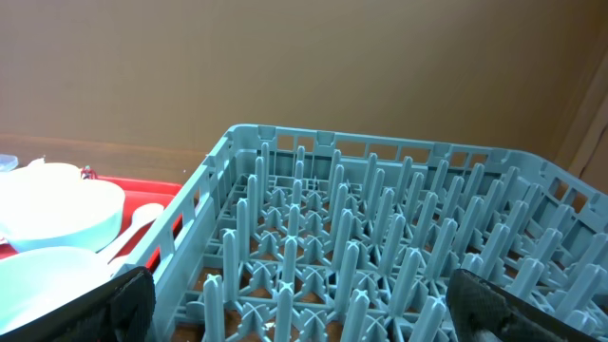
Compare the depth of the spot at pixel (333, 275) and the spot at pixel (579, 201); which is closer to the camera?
The spot at pixel (333, 275)

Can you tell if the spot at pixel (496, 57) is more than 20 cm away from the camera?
Yes

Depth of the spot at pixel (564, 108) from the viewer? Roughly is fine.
58 cm

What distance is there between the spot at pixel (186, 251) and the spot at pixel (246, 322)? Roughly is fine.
9 cm

